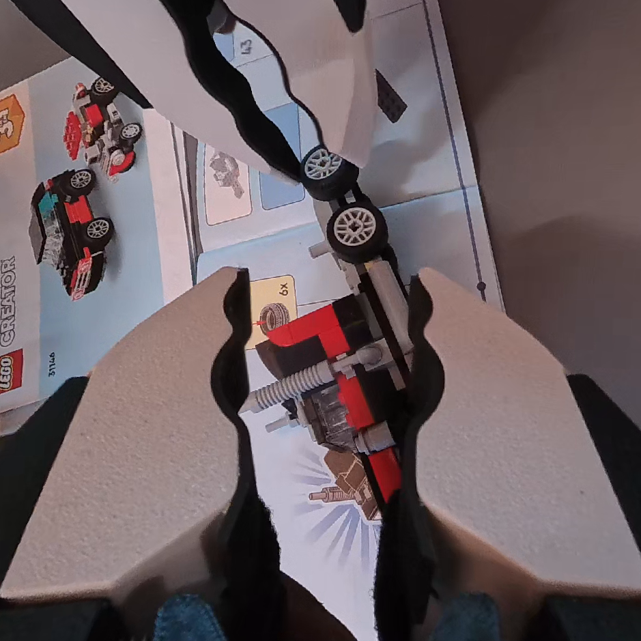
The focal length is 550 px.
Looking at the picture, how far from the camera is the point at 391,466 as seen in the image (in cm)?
16.8

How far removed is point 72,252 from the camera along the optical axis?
0.926 ft

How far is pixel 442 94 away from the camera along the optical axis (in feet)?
0.777

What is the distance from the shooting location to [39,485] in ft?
0.245

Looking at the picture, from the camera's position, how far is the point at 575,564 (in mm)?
63

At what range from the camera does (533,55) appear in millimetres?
229

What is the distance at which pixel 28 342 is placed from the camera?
0.274m

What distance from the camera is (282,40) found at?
5.68 inches
